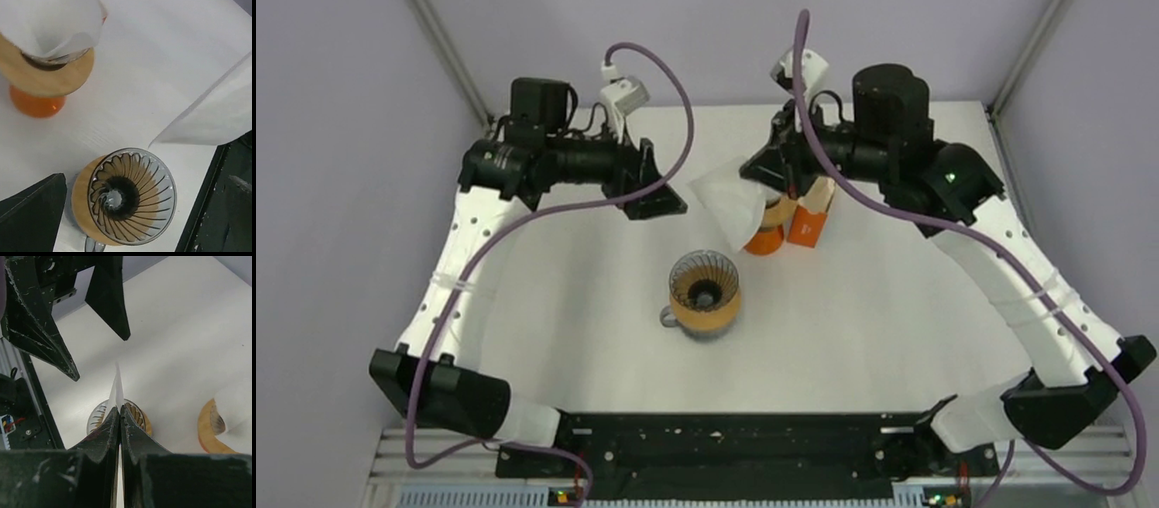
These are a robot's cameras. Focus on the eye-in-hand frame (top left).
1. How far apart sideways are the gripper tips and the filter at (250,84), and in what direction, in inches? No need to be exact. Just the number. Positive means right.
2
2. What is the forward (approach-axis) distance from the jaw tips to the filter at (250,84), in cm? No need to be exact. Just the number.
4
